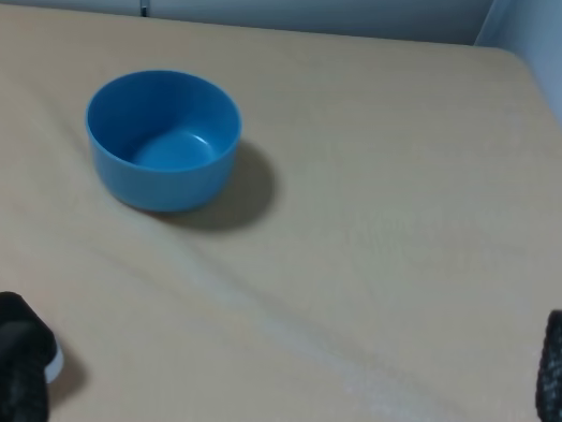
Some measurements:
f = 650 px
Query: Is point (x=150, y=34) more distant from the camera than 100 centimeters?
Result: no
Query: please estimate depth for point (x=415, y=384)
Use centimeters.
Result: 42.7
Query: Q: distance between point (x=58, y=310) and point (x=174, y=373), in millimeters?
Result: 86
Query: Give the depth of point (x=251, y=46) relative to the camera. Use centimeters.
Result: 64.1
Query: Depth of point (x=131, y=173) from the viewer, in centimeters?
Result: 44.4
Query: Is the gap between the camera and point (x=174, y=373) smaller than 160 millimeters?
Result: no
